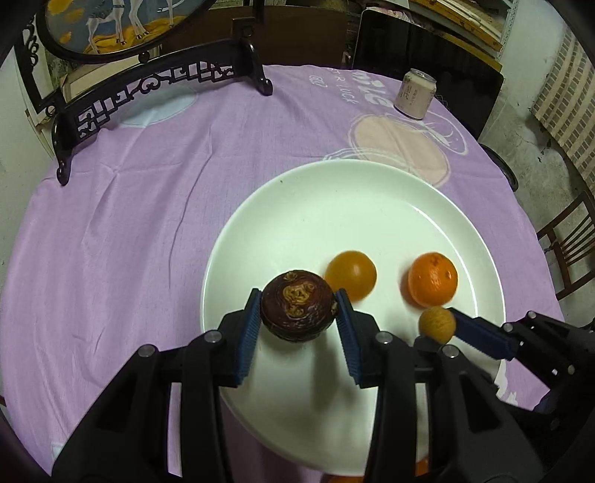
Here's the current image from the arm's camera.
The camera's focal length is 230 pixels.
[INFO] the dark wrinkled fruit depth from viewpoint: 11 centimeters
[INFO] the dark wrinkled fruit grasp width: 4 centimeters
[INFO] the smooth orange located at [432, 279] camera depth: 14 centimeters
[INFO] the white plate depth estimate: 12 centimeters
